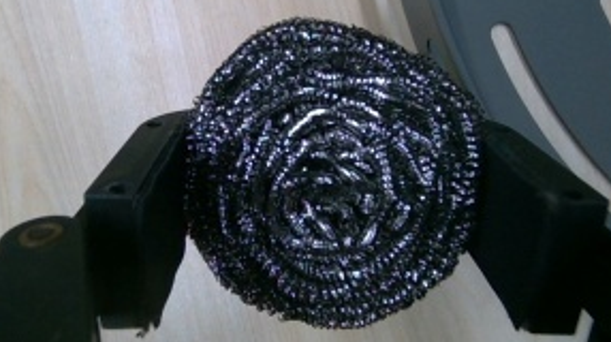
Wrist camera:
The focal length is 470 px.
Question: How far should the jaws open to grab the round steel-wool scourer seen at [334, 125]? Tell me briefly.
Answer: It's about 0.045 m across.

